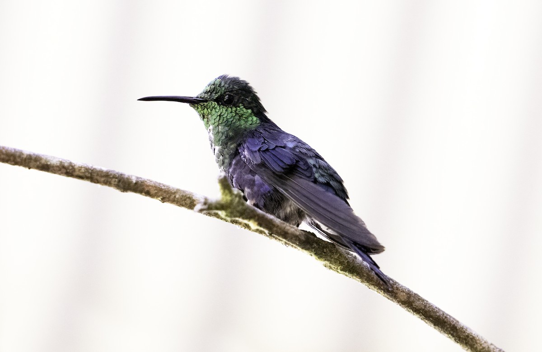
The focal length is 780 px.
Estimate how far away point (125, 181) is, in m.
0.187
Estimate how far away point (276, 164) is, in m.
0.232
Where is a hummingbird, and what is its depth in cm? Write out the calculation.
Location: (277, 167)
Edges: (198, 94), (390, 284)
Apparent size = √((390 - 198)² + (284 - 94)²) = 270 px
Real size ≈ 8.2 cm
Depth = focal length × real size / apparent size = 780 × 8.2 / 270 = 23.7 cm
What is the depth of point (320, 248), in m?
0.206
